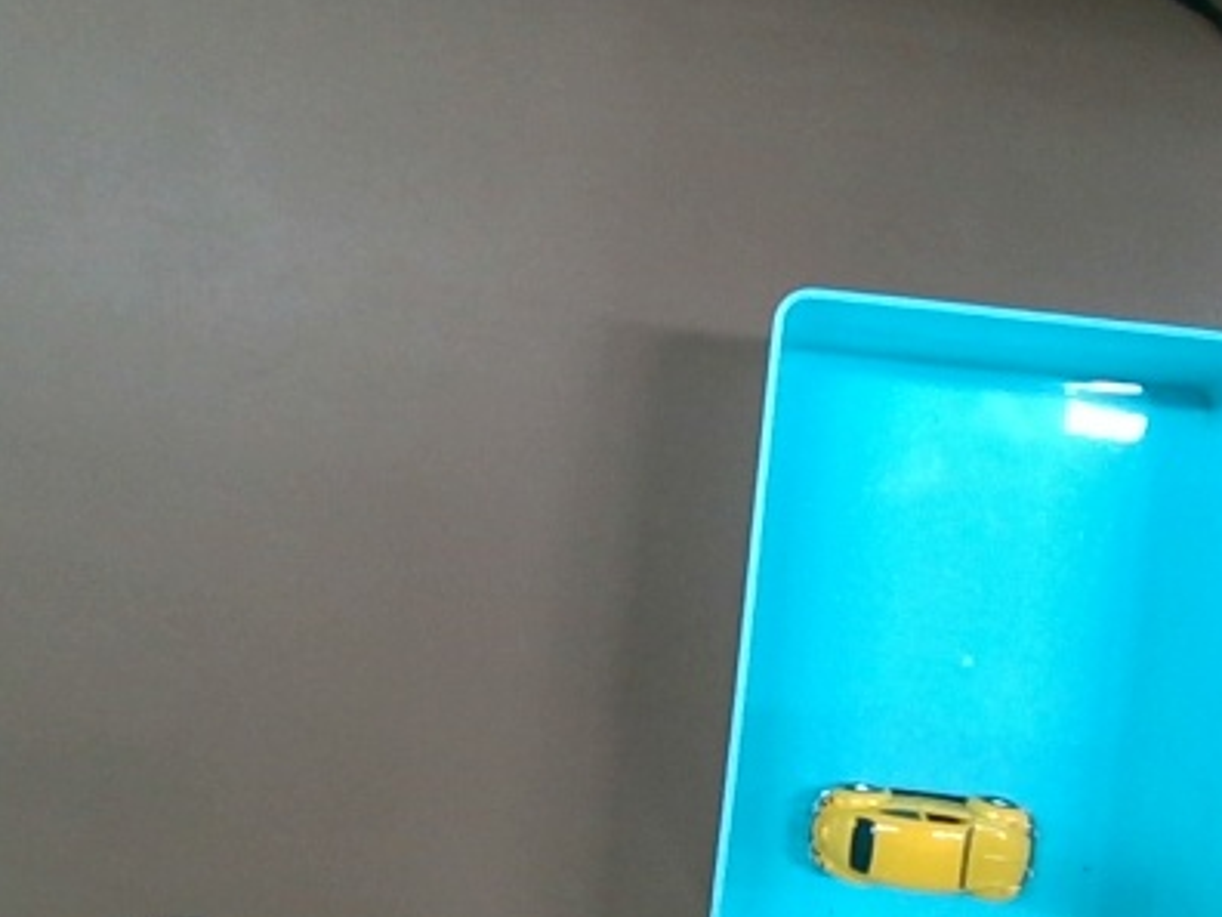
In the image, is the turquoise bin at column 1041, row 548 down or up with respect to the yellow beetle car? up
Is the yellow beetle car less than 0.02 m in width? No
